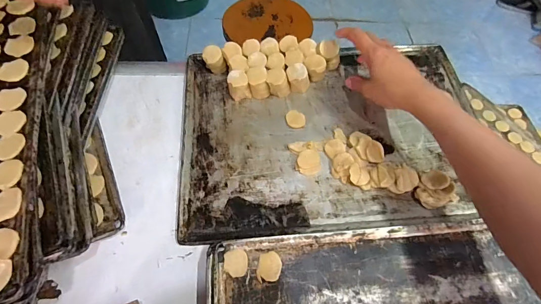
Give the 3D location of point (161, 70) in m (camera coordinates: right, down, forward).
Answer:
(-0.188, -0.140, 0.575)

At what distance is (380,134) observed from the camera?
514mm

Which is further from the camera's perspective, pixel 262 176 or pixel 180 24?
pixel 180 24

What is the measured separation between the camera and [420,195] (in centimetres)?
44.1

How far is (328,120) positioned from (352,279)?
0.240 meters

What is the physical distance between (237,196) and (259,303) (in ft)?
0.451

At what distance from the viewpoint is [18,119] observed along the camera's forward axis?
0.351 meters

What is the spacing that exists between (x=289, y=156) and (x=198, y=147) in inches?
5.24

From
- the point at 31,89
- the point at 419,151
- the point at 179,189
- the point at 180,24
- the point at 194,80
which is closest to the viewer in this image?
the point at 31,89

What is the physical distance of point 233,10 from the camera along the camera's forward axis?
3.472 ft

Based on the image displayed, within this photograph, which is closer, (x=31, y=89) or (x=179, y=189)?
(x=31, y=89)

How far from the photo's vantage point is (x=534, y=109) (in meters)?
1.646

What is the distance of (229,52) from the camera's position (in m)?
0.535

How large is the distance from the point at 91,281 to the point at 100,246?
1.61 inches

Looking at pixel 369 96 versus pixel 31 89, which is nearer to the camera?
pixel 31 89

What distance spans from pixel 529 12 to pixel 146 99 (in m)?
2.482

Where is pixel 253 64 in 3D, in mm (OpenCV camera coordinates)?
(-26, -136, 523)

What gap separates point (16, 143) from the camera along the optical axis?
333 mm

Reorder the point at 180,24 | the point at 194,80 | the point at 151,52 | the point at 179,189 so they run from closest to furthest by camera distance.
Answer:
the point at 179,189, the point at 194,80, the point at 151,52, the point at 180,24

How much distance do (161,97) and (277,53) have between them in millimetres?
198

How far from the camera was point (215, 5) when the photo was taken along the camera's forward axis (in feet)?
6.258

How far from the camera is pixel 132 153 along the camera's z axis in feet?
1.578

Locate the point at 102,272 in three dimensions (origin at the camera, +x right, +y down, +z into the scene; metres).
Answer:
(-0.197, 0.142, 0.393)
